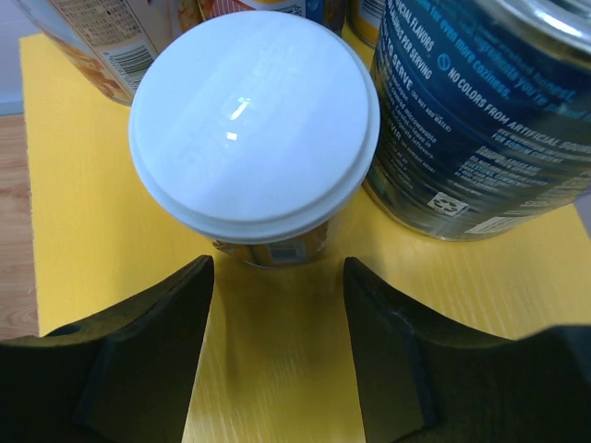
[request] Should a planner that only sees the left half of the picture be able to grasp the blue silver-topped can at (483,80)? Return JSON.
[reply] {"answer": "no"}
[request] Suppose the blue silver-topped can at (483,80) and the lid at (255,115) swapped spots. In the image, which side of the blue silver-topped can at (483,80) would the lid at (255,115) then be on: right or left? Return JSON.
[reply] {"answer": "right"}
